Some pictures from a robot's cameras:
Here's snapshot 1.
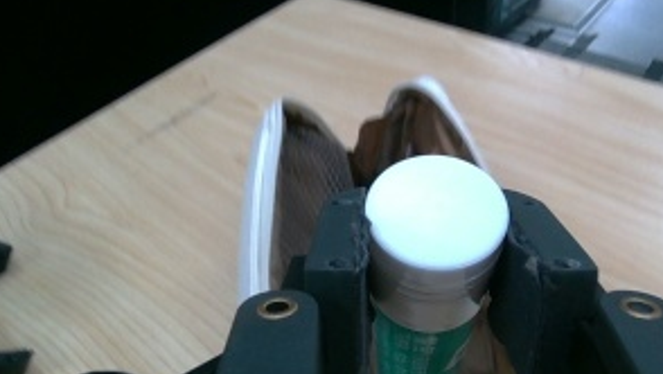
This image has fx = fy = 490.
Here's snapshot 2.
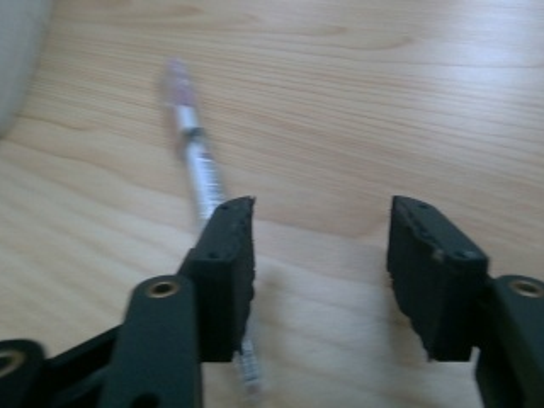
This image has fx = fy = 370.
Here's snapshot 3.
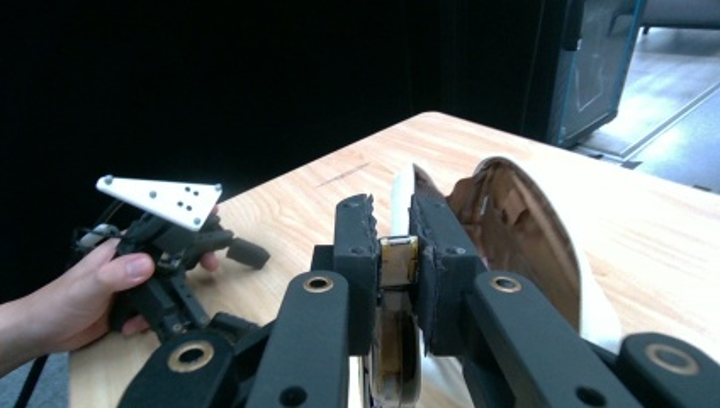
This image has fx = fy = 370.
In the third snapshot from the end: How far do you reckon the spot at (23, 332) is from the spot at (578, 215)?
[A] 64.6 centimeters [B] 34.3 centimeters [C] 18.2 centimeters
[B] 34.3 centimeters
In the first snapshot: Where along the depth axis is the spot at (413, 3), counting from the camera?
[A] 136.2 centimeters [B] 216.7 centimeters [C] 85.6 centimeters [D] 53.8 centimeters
[A] 136.2 centimeters
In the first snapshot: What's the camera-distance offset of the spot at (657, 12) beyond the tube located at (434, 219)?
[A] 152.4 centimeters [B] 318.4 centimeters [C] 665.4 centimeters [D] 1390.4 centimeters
[A] 152.4 centimeters
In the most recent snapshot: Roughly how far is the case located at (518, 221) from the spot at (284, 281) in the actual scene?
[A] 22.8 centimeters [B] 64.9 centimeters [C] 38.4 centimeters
[A] 22.8 centimeters
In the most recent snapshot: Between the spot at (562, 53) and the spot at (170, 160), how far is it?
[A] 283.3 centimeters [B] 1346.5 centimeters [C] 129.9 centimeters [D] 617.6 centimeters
[C] 129.9 centimeters
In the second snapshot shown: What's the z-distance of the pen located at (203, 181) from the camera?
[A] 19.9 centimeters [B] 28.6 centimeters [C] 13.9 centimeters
[C] 13.9 centimeters
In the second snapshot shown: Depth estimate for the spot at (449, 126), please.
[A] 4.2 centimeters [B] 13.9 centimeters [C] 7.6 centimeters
[B] 13.9 centimeters
